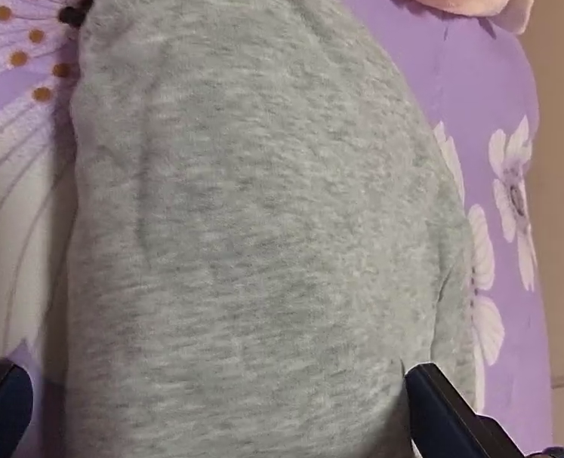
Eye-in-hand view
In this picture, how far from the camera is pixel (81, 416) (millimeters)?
approx. 87 mm

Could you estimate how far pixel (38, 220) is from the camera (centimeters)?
approx. 11.5 cm

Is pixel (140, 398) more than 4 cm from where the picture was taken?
yep

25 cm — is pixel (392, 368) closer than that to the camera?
yep

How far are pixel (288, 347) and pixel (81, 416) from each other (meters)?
approx. 0.047 m

